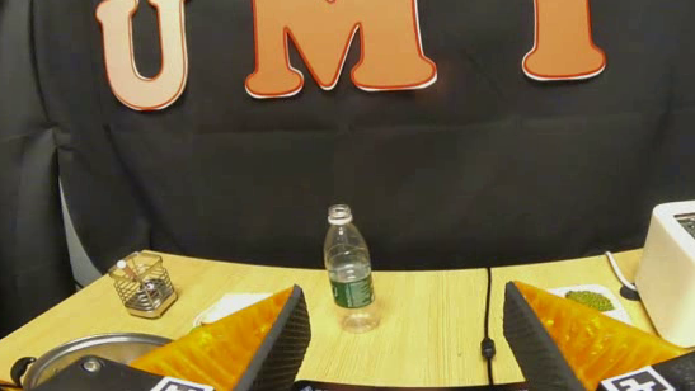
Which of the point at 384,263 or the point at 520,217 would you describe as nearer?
the point at 520,217

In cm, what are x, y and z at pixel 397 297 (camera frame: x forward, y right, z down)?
(66.7, 7.8, 20.0)

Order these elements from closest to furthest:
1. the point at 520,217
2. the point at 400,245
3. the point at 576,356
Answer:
the point at 576,356 < the point at 520,217 < the point at 400,245

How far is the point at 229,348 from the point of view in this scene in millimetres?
113

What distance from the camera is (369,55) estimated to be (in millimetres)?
652

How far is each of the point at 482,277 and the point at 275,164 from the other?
0.45 meters

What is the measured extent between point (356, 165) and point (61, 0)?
0.88 m

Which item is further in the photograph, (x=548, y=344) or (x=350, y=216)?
(x=350, y=216)

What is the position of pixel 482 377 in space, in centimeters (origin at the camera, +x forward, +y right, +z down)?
(44.8, 15.6, 27.2)

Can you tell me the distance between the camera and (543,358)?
102 mm

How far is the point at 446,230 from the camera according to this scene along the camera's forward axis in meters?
0.75

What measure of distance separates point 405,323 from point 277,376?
1.695 ft

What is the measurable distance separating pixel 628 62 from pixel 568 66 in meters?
0.12

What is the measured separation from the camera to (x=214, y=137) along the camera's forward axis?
2.573 ft

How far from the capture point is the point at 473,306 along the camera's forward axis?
602 mm

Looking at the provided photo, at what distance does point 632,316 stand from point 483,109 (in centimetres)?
46.0

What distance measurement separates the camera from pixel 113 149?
89.2 centimetres

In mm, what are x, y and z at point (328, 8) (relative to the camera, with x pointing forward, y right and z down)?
(632, -40, -363)

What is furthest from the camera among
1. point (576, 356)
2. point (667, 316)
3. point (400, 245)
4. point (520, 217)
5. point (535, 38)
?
point (400, 245)

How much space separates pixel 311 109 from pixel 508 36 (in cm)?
37.9

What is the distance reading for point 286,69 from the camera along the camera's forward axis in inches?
27.27

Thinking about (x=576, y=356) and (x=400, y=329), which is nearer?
(x=576, y=356)

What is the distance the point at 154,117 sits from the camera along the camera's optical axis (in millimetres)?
803
